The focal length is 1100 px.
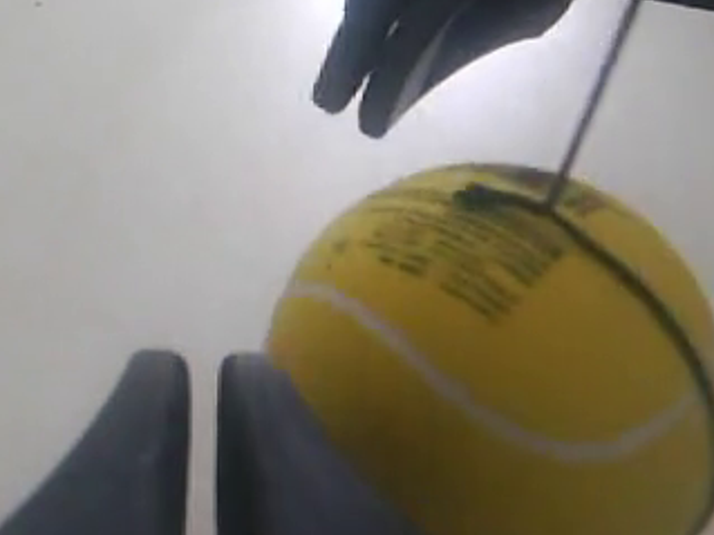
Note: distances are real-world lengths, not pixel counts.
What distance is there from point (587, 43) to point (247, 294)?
287 mm

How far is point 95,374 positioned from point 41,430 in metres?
0.031

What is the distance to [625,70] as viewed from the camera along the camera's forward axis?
0.616 meters

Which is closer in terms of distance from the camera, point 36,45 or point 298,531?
point 298,531

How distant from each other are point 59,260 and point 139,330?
0.162ft

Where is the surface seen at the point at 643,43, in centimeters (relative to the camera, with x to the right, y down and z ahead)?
(16.0, -12.7, 64.0)

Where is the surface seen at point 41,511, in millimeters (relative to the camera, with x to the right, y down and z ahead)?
(-24, 18, 82)

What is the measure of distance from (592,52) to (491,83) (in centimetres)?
7.3

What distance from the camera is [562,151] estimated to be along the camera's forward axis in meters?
0.556

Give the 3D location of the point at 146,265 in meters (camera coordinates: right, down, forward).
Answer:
(-0.087, -0.001, 0.450)

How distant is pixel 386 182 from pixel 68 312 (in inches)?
6.48

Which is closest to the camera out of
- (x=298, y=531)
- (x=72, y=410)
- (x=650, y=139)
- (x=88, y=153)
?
(x=298, y=531)

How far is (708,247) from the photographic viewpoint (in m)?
0.520

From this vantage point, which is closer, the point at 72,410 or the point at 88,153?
the point at 72,410

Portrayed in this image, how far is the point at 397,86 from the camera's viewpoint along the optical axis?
0.195 metres

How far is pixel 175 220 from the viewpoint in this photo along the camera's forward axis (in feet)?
1.546

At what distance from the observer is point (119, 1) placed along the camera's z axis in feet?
1.921

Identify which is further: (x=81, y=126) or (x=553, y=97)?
(x=553, y=97)

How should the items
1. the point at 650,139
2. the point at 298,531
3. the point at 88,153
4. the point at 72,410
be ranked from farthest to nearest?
the point at 650,139 → the point at 88,153 → the point at 72,410 → the point at 298,531

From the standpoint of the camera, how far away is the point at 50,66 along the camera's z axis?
53.4 cm

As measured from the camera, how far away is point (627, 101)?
595mm

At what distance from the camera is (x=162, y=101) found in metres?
0.528
